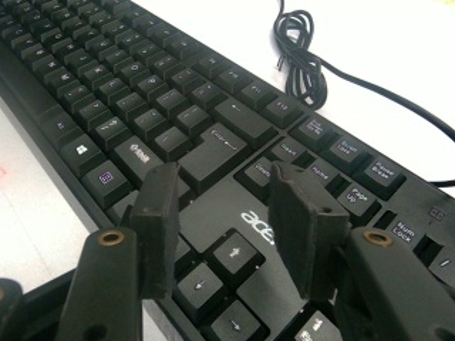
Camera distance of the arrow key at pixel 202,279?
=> Somewhere near 11.9 centimetres.
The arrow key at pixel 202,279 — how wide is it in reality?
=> It's about 1.7 centimetres across.
